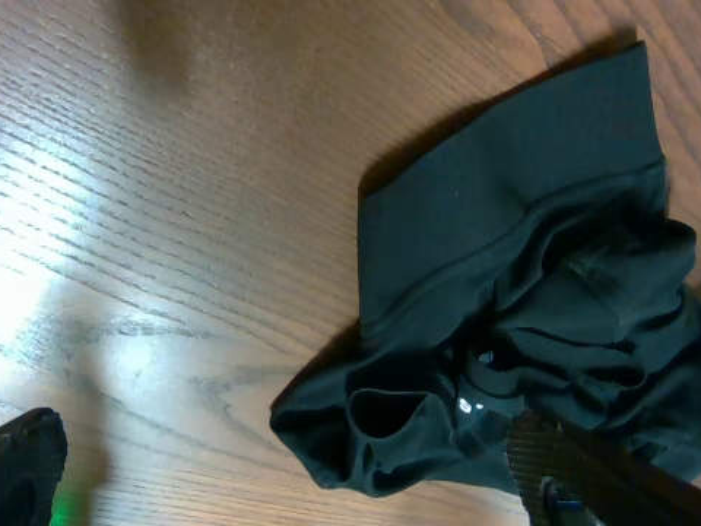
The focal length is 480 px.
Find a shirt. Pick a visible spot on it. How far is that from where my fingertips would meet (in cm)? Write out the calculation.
Where the fingertips would meet: at (282, 431), depth ≈ 9.5 cm
Shirt: at (519, 309), depth ≈ 26.8 cm
Ahead = object depth − fingertip depth = 26.8 − 9.5 = 17.3 cm
Right of the fingertips ≈ 13.2 cm
Down from the fingertips ≈ -0.8 cm
Straight-line distance = √(ahead² + right² + down²) = √(17.3² + 13.2² + (-0.8)²) = 21.8 cm
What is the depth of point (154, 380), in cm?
25.1
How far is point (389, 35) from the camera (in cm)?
19.7
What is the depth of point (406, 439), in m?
0.282
